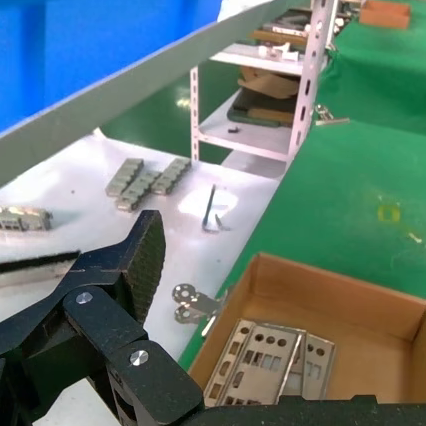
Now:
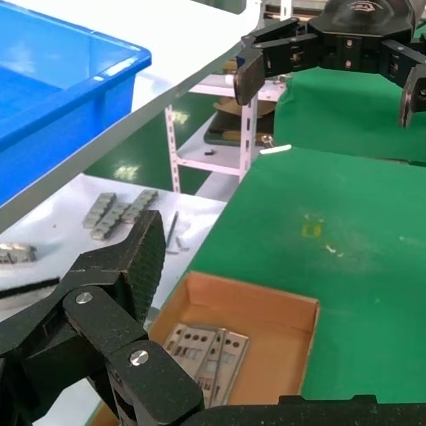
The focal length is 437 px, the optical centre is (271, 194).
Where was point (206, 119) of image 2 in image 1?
[229, 95]
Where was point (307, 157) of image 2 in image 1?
[371, 133]
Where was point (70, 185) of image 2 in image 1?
[88, 147]
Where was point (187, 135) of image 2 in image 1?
[207, 111]
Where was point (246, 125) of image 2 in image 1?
[305, 88]
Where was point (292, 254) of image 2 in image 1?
[370, 241]
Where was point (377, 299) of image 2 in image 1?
out of view
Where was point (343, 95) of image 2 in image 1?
[393, 72]
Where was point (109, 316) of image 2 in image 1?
on the gripper
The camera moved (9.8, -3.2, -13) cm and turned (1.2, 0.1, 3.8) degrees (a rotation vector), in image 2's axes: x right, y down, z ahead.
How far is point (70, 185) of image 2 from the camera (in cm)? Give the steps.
Match in image 1: (88, 147)
Lens distortion: small
With the camera's turn undone = (88, 147) rotated by (-1.2, -0.1, -3.8) degrees = (85, 168)
Shift in y = 168 - 185 = -17 px
Pixels from centre = 168 - 194 = -26 px
Depth = (focal length × move down - pixels from centre × move ahead) / shift = (437 × (-3.2) - (-26) × (-13)) / (-17) = (-1398.4 - 338) / (-17) = -1736.4 / (-17) = 102.1 cm
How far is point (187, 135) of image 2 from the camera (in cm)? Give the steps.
Match in image 1: (207, 111)
Lens distortion: small
With the camera's turn undone = (207, 111) rotated by (-1.2, -0.1, -3.8) degrees = (201, 125)
Shift in x = 201 - 187 = 14 px
Pixels from centre = 201 - 271 = -70 px
Depth = (focal length × move right - pixels from centre × move ahead) / shift = (437 × 9.8 - (-70) × (-13)) / 14 = (4282.6 - 910) / 14 = 3372.6 / 14 = 240.9 cm
